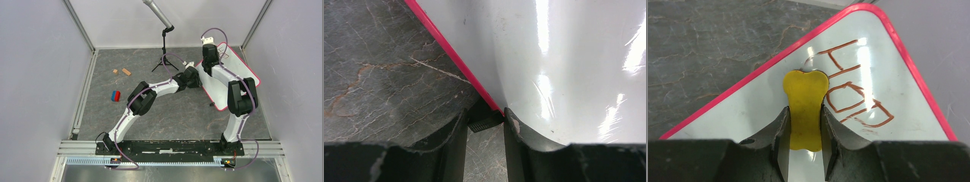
Q1. What's the fingertip-to-target distance if the target is the board at (571, 57) (centimetres)? Spell it out.
A1. ten centimetres

